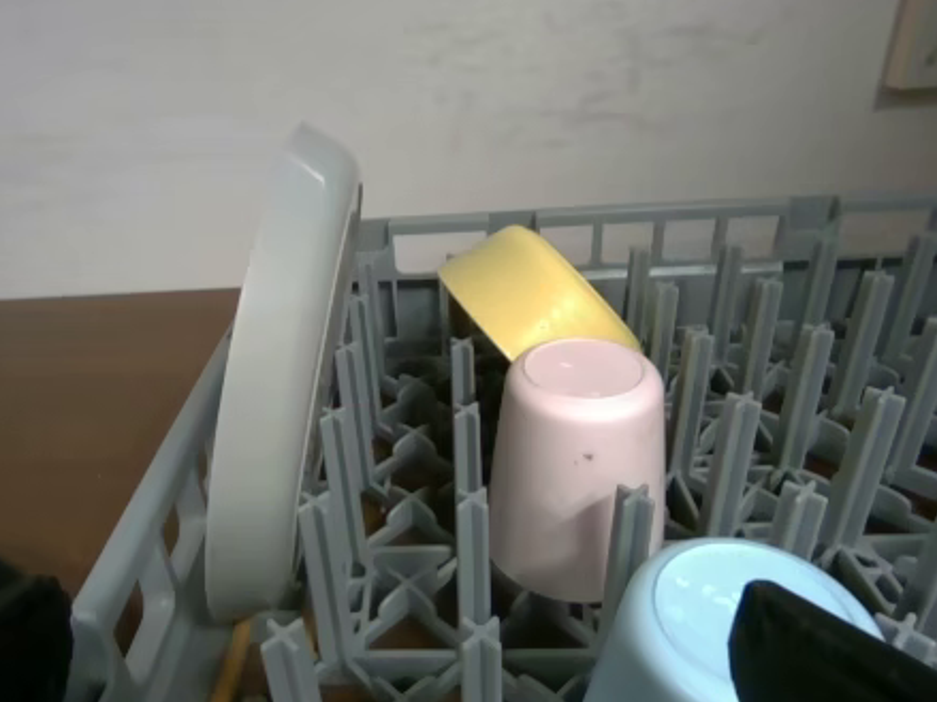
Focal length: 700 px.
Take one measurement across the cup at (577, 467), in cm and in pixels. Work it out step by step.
Actual size ≈ 10.3 cm
Opposite edges: (573, 600), (581, 340)
Size in pixels = √((581 - 573)² + (600 - 340)²) = 260 px
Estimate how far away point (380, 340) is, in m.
0.466
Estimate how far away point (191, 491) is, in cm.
25.9
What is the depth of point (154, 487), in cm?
23.7
